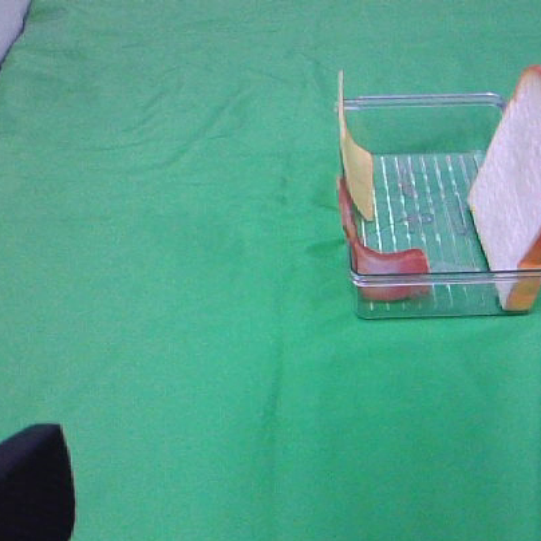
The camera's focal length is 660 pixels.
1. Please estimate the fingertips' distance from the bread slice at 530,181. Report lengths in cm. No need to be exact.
I estimate 32 cm.
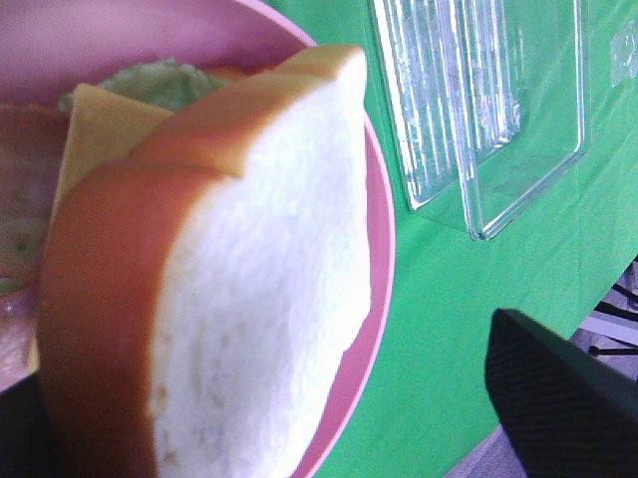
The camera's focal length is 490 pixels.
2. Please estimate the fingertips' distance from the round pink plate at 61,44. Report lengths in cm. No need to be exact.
I estimate 11 cm.
